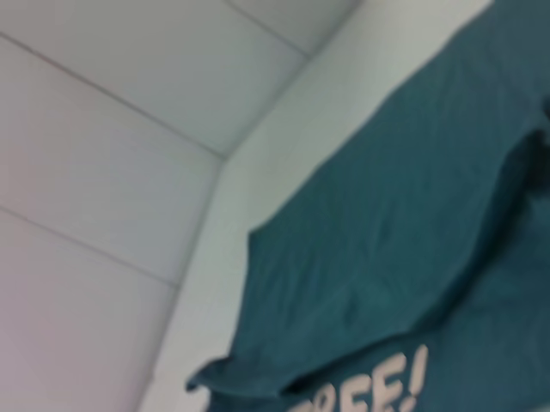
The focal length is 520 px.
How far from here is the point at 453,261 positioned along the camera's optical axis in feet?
1.249

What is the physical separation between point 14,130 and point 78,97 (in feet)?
0.526

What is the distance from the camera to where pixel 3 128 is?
1.021 m

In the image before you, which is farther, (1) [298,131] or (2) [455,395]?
(1) [298,131]

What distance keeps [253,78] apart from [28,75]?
0.466m

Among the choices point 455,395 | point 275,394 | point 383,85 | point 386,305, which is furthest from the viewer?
point 383,85

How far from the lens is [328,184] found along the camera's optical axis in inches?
25.63

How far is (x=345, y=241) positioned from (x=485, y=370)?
0.245 metres

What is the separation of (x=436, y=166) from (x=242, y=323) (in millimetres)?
335

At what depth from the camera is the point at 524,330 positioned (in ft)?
0.970

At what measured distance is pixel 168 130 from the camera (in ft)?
4.009

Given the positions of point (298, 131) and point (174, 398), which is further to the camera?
point (298, 131)

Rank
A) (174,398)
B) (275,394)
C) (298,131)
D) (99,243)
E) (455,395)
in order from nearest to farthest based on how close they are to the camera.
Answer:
(455,395) → (275,394) → (174,398) → (298,131) → (99,243)

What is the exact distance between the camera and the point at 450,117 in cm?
48.2

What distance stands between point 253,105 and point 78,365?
62.9cm

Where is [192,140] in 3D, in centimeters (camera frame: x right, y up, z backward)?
(-20.9, 16.1, -124.4)

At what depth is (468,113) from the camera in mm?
459

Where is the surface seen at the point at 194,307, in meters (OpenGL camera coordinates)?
(-0.150, -0.174, -0.908)

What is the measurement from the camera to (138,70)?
111.7 cm

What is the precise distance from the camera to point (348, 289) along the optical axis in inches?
19.21

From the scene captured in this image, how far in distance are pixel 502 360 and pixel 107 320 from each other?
2.668ft

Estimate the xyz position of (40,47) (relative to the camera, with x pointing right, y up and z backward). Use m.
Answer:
(-0.499, 0.334, -1.096)

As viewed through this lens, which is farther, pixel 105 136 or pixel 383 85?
pixel 105 136
